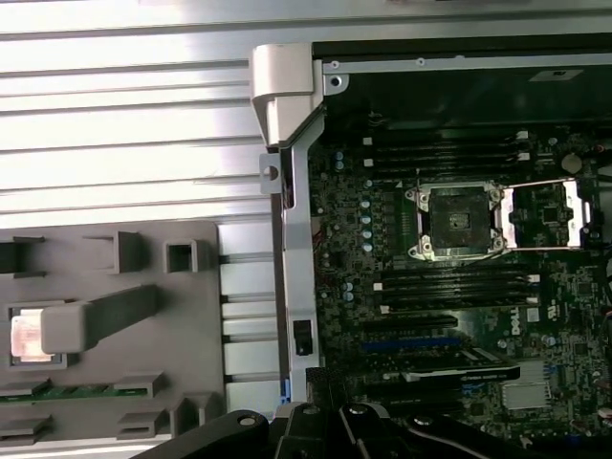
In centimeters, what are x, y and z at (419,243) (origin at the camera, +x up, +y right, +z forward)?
(-1.0, 11.0, 36.2)

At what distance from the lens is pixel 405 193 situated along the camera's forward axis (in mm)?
365

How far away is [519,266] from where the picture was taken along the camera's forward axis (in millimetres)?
363

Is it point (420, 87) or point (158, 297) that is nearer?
point (420, 87)

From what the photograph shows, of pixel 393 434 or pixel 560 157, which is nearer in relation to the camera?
pixel 393 434

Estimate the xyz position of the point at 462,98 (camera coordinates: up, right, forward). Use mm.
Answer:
(101, 118, 281)

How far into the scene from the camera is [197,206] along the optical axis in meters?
0.382

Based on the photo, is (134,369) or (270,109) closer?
(270,109)

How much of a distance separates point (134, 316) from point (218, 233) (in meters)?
0.109

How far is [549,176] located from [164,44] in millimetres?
409

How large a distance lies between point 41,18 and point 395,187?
0.398 metres

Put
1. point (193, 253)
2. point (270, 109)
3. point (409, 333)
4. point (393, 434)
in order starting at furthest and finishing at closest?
point (409, 333) > point (193, 253) > point (270, 109) > point (393, 434)

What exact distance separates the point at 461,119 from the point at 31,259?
1.422 ft

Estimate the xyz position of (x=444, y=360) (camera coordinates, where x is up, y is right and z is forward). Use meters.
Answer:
(-0.105, 0.115, 0.310)

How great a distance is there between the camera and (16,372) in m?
0.365

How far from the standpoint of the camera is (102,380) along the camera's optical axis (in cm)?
36.8

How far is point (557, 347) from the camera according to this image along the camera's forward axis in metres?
0.365

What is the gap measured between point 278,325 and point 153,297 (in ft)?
0.413

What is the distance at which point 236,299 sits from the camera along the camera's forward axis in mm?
380

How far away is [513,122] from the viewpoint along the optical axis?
0.364 meters

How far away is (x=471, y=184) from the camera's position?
1.199 ft

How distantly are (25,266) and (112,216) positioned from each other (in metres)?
0.096

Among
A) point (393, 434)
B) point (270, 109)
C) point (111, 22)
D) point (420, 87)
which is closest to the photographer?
point (393, 434)
